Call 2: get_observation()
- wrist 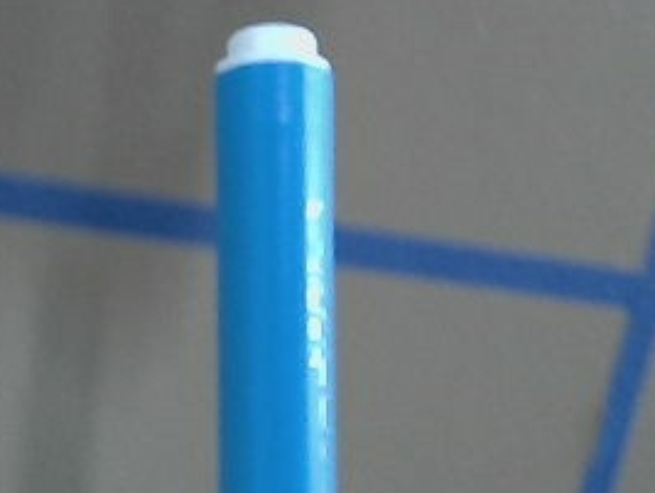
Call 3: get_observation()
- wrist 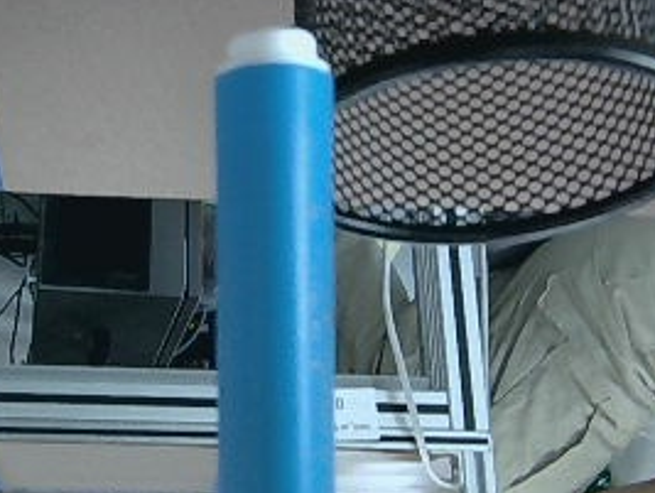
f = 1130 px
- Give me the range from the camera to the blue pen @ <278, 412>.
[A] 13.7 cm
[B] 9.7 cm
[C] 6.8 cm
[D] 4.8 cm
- A
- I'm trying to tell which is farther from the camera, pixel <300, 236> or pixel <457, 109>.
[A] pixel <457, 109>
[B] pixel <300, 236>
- A
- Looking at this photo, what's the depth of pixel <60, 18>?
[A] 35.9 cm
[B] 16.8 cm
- A
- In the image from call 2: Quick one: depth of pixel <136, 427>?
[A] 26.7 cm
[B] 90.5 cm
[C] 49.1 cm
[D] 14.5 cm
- A
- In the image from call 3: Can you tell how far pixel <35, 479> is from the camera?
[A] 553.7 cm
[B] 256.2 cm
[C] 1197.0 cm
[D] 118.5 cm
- D
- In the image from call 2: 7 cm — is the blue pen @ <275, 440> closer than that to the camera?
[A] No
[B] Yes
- A
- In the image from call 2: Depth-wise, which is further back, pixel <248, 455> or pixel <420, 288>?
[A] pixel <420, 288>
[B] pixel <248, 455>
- A
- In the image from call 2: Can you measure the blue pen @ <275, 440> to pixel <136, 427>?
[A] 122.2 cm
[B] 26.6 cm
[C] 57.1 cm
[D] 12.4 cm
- D
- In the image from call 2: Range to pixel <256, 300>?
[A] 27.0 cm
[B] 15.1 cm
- B
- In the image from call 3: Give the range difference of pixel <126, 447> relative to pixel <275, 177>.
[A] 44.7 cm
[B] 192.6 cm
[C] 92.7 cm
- C
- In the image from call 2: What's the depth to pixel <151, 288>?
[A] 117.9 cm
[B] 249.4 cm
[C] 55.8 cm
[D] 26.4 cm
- D
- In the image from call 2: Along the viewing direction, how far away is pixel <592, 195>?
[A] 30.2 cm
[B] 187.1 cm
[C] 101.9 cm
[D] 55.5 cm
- A
